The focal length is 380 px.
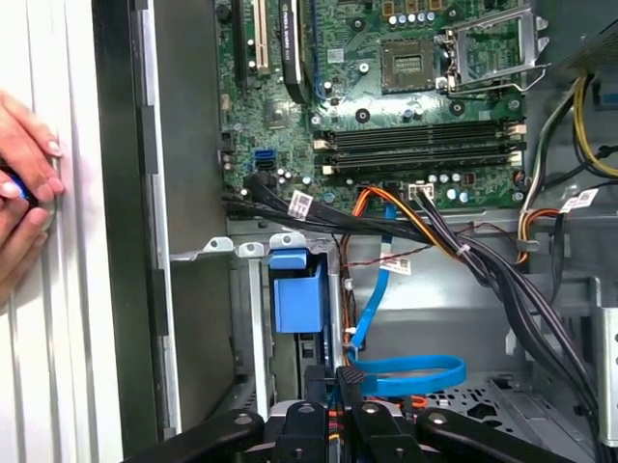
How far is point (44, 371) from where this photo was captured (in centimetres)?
37.8

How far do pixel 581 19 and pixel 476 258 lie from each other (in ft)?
0.53

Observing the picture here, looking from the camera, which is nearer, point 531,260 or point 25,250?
point 531,260

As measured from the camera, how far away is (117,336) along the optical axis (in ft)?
0.58

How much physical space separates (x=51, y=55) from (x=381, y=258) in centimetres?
36.9

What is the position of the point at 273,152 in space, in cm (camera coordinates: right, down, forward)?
(-2.7, -6.9, 31.7)

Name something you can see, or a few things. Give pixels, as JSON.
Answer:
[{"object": "blue flat cable", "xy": [407, 371]}]

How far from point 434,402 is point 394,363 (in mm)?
105

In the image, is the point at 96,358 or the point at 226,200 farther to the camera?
the point at 96,358

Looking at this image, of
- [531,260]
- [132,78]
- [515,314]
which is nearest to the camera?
[132,78]

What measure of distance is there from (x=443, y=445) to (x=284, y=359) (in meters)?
0.10

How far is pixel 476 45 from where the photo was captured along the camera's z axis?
302 millimetres

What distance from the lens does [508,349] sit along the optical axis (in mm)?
267

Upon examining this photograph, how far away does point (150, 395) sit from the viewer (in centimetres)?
17.6

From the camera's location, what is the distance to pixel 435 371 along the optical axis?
0.21 metres

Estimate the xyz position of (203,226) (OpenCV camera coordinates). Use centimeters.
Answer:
(-7.3, -0.7, 27.1)

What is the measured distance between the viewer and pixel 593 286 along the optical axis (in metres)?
0.23

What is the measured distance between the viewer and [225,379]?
1.000 feet
